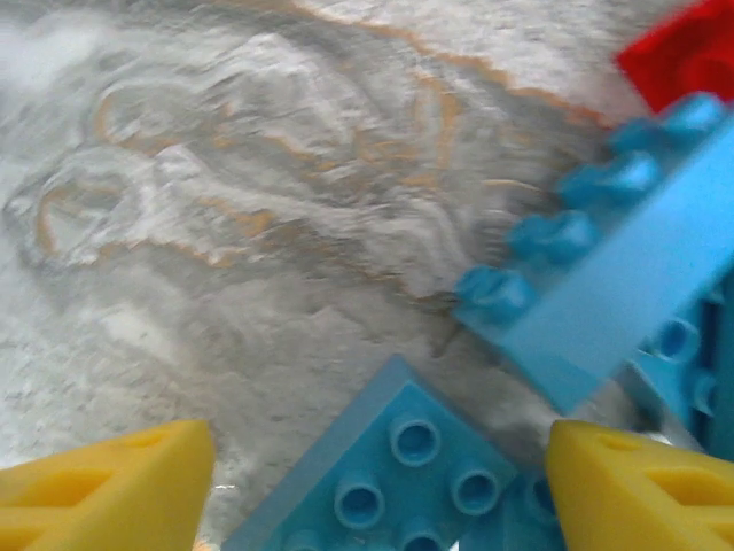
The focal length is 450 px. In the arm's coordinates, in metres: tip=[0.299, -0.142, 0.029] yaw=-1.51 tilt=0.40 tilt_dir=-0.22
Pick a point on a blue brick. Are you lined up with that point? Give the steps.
Blue brick: at (398, 476)
Where the gripper would land: (378, 445)
Offset right in the picture: about 0.004 m
Offset up in the picture: about -0.006 m
Picture right, in the arm's axes = (cos(yaw), sin(yaw)) = (cos(-1.51), sin(-1.51)) = (0.061, -0.998)
Picture up, in the arm's axes = (-sin(yaw), cos(yaw)) = (0.998, 0.061)
Move = offset right * picture right + offset up * picture up = 0.004 * (0.061, -0.998) + (-0.006) * (0.998, 0.061) = (-0.006, -0.004) m
Target = tip + move = (0.299, -0.142) + (-0.006, -0.004) = (0.293, -0.146) m
Length of the move = sqrt((-0.006)^2 + (-0.004)^2) = 0.007 m
Lined up (within 0.02 m)? 0.007 < 0.02, so yes
